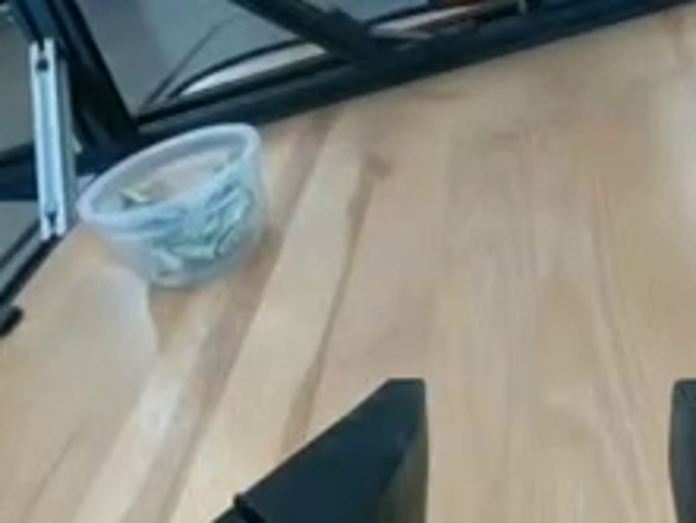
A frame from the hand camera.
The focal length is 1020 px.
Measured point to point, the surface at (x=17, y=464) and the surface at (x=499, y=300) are 22 centimetres apart.
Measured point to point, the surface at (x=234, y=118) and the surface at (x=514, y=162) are 28 centimetres apart.
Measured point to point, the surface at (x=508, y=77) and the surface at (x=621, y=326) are 32 centimetres apart.
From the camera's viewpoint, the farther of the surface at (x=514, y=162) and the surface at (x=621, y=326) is the surface at (x=514, y=162).
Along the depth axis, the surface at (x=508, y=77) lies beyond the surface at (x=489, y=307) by 24 centimetres.
